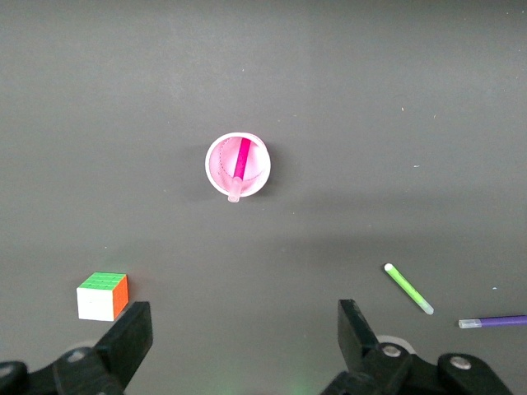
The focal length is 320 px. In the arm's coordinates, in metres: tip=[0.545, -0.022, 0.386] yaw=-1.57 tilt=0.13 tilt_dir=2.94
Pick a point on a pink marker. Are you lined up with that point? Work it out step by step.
Pink marker: at (235, 191)
Going straight down, the gripper lands at: (265, 188)
Offset right in the picture ~ -0.041 m
Offset up in the picture ~ 0.014 m
Picture right, in the arm's axes = (cos(yaw), sin(yaw)) = (cos(-1.57), sin(-1.57)) = (0.001, -1.000)
Picture up, in the arm's axes = (-sin(yaw), cos(yaw)) = (1.000, 0.001)
Move = offset right * picture right + offset up * picture up = -0.041 * (0.001, -1.000) + 0.014 * (1.000, 0.001) = (0.014, 0.041) m
Goal = tip + move = (0.545, -0.022) + (0.014, 0.041) = (0.559, 0.019) m
Distance to move = sqrt(0.014**2 + 0.041**2) = 0.043 m
Lined up (within 0.02 m)? 0.043 >= 0.02, so no
